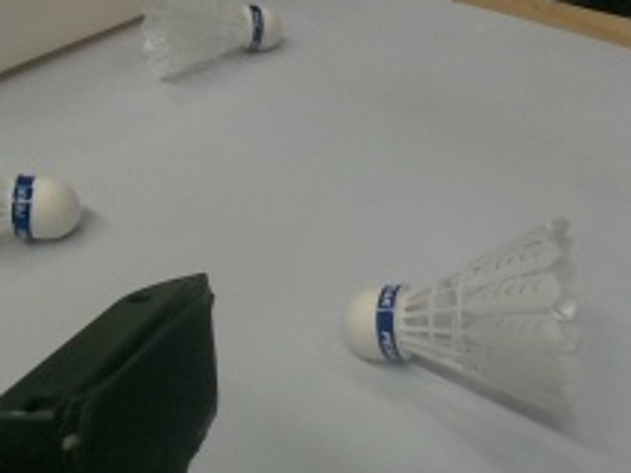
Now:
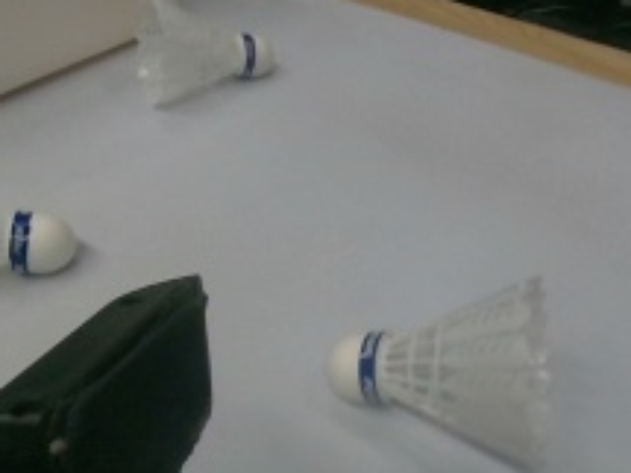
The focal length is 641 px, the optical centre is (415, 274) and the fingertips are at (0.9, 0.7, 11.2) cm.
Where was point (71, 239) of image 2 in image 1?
[76, 204]
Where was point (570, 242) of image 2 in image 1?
[592, 200]
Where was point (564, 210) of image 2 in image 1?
[585, 169]
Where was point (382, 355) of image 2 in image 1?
[400, 308]
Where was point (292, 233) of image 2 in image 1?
[303, 196]
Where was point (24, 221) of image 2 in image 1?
[27, 184]
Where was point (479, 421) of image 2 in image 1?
[506, 370]
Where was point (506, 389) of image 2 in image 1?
[535, 331]
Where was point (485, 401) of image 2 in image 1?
[512, 346]
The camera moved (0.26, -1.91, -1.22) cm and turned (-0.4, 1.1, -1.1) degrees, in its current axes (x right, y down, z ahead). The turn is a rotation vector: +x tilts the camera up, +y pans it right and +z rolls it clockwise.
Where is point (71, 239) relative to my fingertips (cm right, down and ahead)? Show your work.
Same point in image 1: (76, 204)
Lens distortion: small
With the camera's turn undone = (76, 204) rotated by (0.4, -1.1, 1.1) degrees = (61, 192)
Disparity in y = 192 - 239 = -47 px
Pixels from centre = 192 - 274 = -82 px
Depth = (focal length * move down - pixels from centre * move ahead) / disparity = (641 * (-1.91) - (-82) * (-1.22)) / (-47) = (-1224.31 - 100.04) / (-47) = -1324.35 / (-47) = 28.2 cm
Right of the camera = (x - centre x) * depth / focal length = (71 - 415) * 28.2 / 641 = -15.1 cm
Down from the camera = (y - centre y) * depth / focal length = (239 - 274) * 28.2 / 641 = -1.5 cm
From the fingertips = (right, down, depth) - fingertips = (-15.1, -1.5, 28.2) - (0.9, 0.7, 11.2) = (-16.0, -2.2, 17.0) cm
Is that point where the fingertips would close? no
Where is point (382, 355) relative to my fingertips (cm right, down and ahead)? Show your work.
Same point in image 1: (400, 308)
Lens distortion: small
With the camera's turn undone = (400, 308) rotated by (0.4, -1.1, 1.1) degrees = (387, 303)
Disparity in y = 303 - 355 = -52 px
Pixels from centre = 303 - 274 = 29 px
Depth = (focal length * move down - pixels from centre * move ahead) / disparity = (641 * (-1.91) - 29 * (-1.22)) / (-52) = (-1224.31 - (-35.38)) / (-52) = -1188.93 / (-52) = 22.9 cm
Right of the camera = (x - centre x) * depth / focal length = (382 - 415) * 22.9 / 641 = -1.2 cm
Down from the camera = (y - centre y) * depth / focal length = (355 - 274) * 22.9 / 641 = 2.9 cm
From the fingertips = (right, down, depth) - fingertips = (-1.2, 2.9, 22.9) - (0.9, 0.7, 11.2) = (-2.1, 2.2, 11.7) cm
Is that point where the fingertips would close? no
